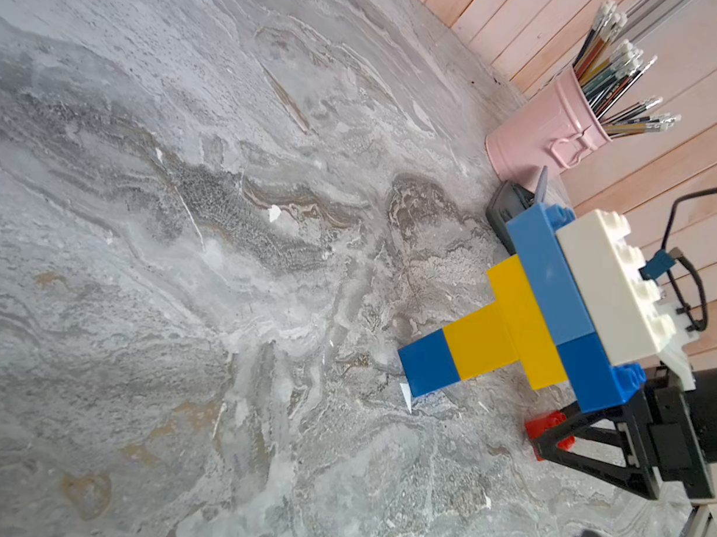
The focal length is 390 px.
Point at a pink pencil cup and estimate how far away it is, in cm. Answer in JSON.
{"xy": [553, 130], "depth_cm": 43.1}
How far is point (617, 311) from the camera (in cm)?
16.2
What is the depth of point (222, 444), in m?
0.17
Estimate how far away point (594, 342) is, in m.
0.17
